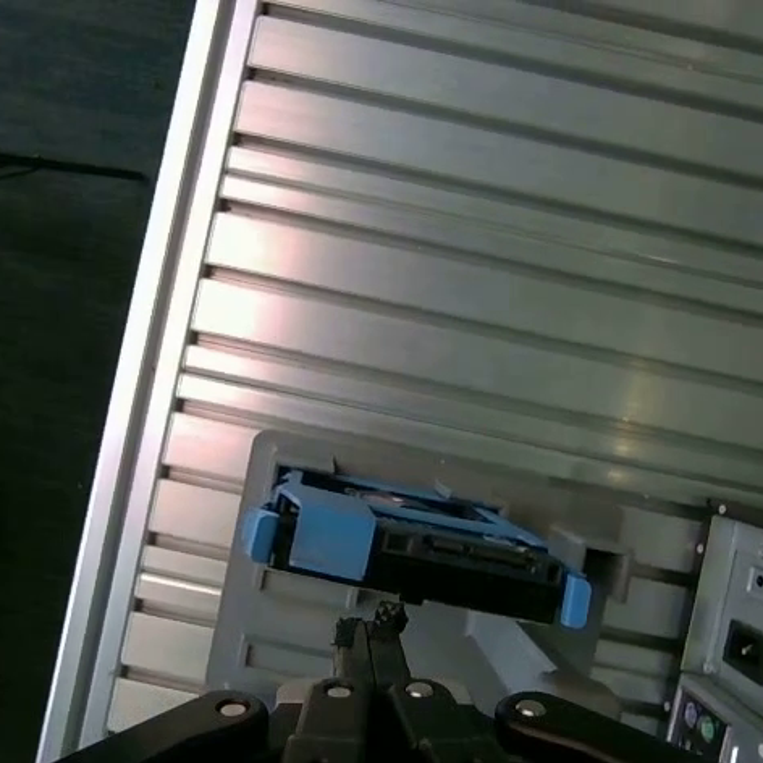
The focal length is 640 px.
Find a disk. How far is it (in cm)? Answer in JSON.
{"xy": [417, 545], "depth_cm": 21.9}
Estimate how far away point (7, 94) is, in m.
1.213
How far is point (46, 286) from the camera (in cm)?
119.4
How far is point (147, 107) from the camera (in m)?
1.208
